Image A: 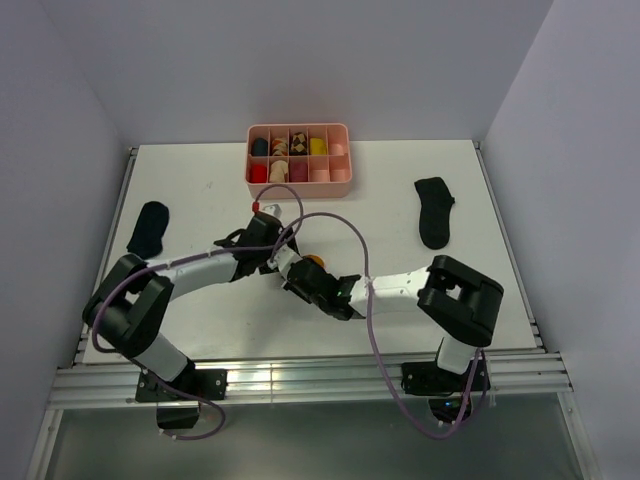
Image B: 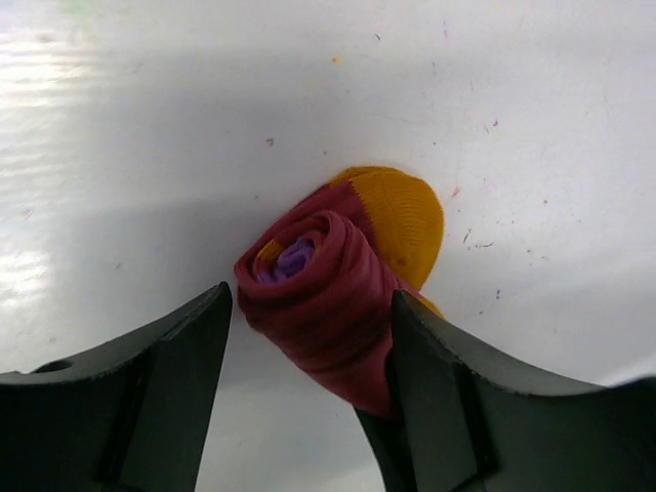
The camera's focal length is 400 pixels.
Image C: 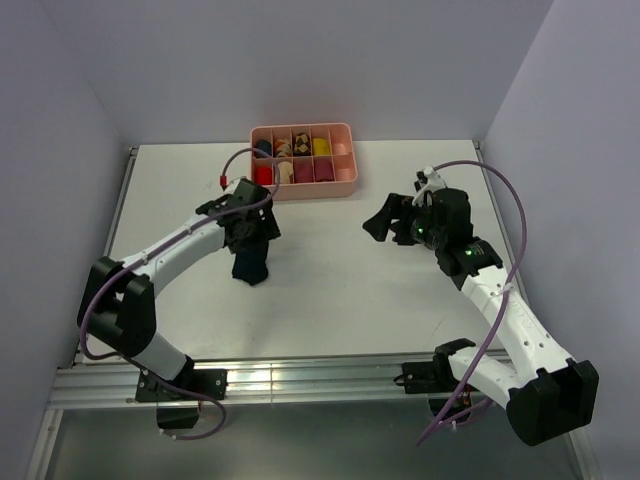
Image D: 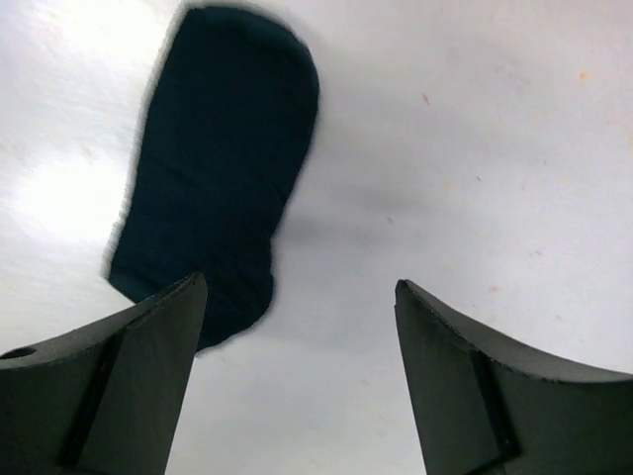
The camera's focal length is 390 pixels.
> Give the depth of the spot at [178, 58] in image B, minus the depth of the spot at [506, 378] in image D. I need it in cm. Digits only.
7.6
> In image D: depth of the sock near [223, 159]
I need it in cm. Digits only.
20.9
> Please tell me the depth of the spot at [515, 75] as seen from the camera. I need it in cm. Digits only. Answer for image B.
20.4
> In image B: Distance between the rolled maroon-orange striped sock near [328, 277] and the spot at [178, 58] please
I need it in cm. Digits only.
9.3
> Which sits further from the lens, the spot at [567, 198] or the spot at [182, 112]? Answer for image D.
spot at [567, 198]
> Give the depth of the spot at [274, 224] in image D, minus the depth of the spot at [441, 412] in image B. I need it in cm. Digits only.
14.5
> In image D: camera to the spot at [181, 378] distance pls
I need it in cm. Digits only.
12.4
